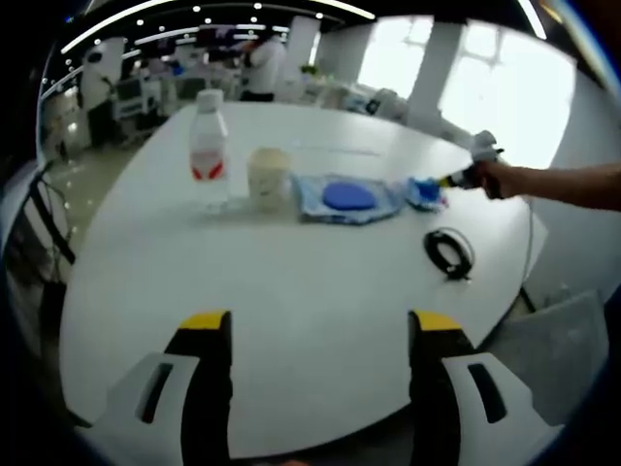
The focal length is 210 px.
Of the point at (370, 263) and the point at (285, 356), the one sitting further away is the point at (370, 263).
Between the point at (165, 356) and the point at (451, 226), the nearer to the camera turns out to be the point at (165, 356).
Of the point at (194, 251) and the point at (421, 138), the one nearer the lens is the point at (194, 251).
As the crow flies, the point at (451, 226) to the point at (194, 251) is 20 inches.
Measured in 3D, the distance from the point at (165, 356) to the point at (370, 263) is 10 inches.
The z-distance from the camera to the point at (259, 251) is 10 inches.
